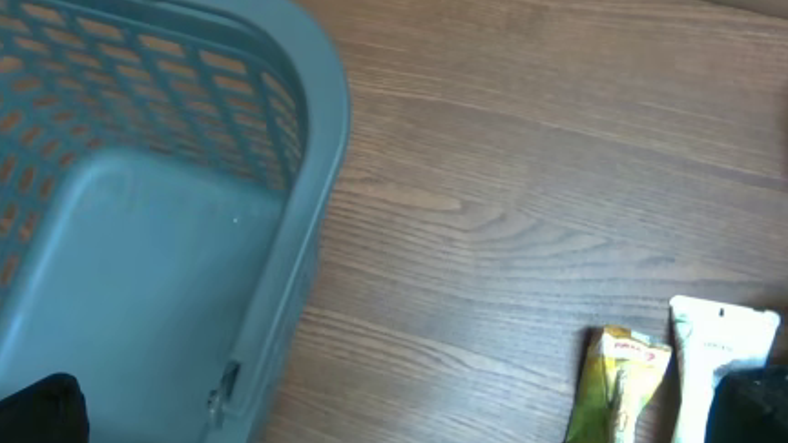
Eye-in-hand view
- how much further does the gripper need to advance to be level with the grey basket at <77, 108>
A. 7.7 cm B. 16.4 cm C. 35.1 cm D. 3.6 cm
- C
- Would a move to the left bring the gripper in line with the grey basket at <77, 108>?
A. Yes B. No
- A
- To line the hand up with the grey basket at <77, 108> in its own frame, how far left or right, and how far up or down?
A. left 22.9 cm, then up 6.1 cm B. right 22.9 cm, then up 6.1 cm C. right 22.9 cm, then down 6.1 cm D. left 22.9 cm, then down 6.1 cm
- D
